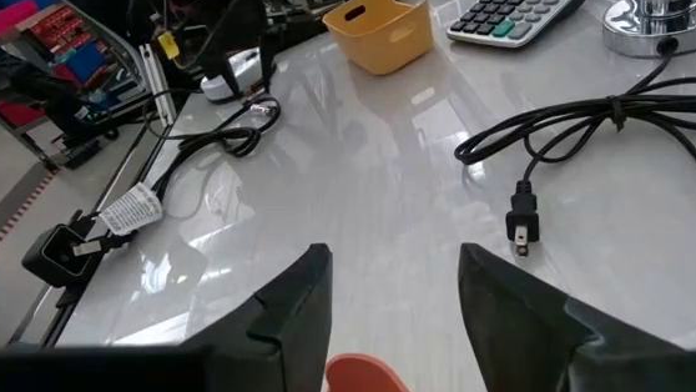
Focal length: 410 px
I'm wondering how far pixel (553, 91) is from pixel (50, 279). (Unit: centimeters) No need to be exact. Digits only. 50
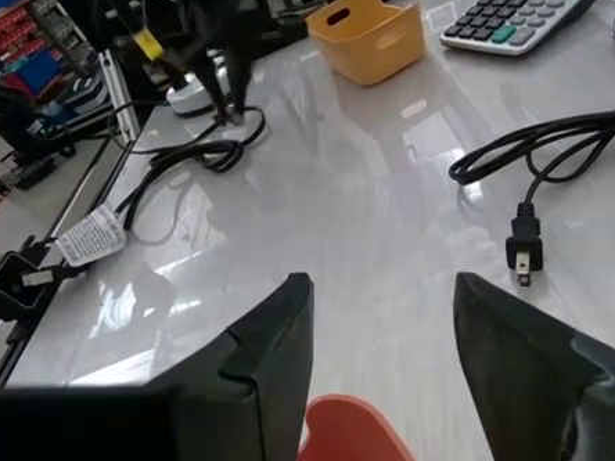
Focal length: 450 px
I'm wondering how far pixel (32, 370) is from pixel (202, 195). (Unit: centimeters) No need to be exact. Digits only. 21
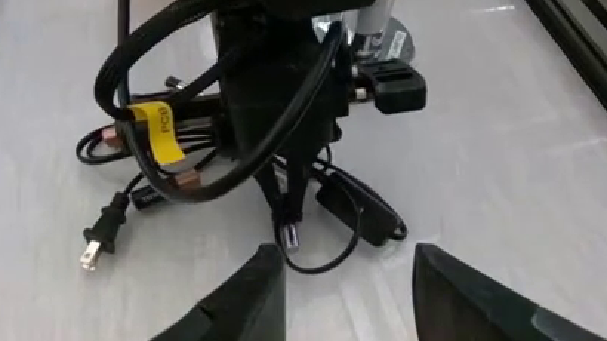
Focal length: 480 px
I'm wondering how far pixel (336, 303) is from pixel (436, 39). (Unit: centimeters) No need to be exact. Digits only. 28
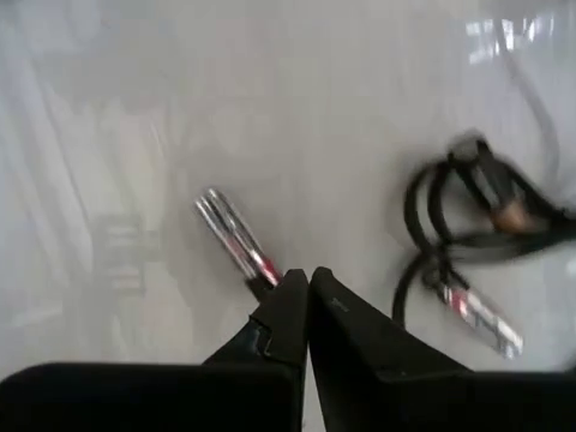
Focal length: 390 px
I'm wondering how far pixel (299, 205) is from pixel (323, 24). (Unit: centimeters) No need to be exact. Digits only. 7
